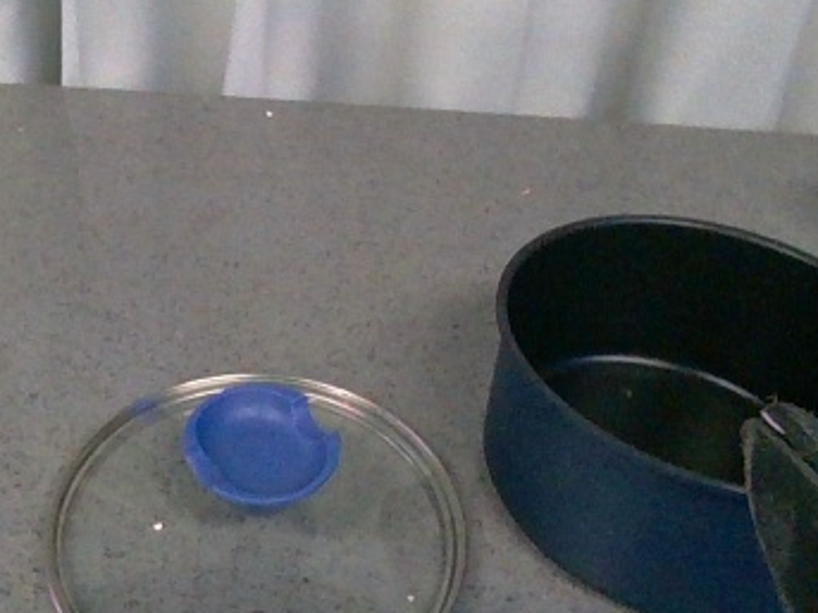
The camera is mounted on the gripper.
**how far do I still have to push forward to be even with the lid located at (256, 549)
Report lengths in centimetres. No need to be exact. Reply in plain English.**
In the gripper's forward direction, the gap from the tips to the lid located at (256, 549) measures 19 centimetres.

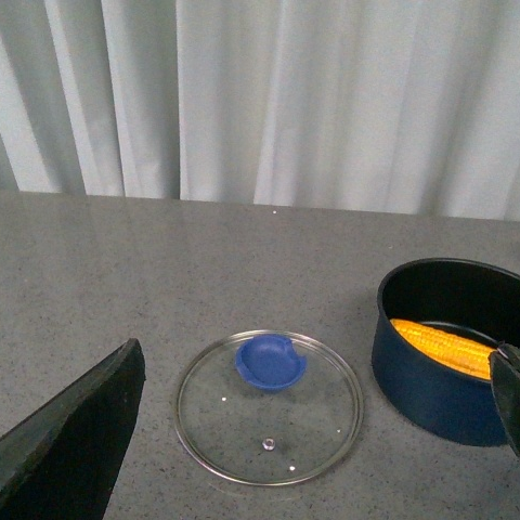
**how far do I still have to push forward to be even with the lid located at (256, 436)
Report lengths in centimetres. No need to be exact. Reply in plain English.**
In the gripper's forward direction, the gap from the tips to the lid located at (256, 436) measures 16 centimetres.

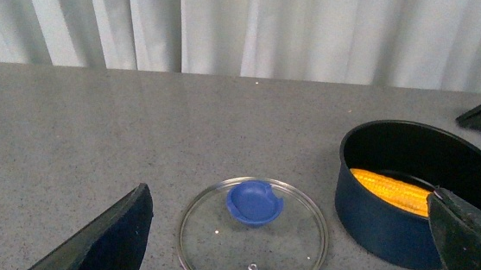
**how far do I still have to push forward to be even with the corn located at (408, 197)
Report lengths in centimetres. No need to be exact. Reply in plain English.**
In the gripper's forward direction, the gap from the tips to the corn located at (408, 197) measures 21 centimetres.

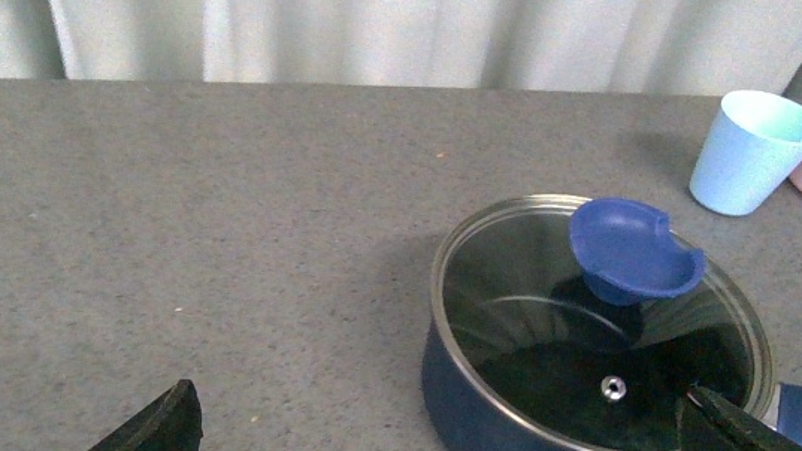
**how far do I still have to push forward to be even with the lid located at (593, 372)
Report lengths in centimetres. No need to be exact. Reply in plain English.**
In the gripper's forward direction, the gap from the tips to the lid located at (593, 372) measures 22 centimetres.

